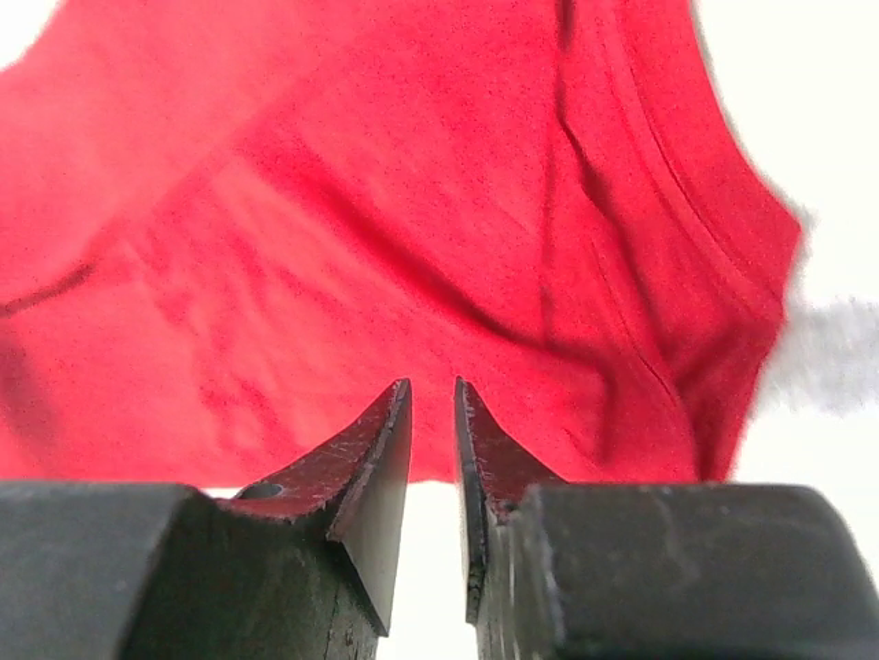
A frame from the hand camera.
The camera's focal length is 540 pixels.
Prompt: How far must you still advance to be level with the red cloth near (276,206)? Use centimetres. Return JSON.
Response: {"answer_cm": 10.0}

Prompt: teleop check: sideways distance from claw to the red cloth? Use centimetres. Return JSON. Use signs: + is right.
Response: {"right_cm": -6.8}

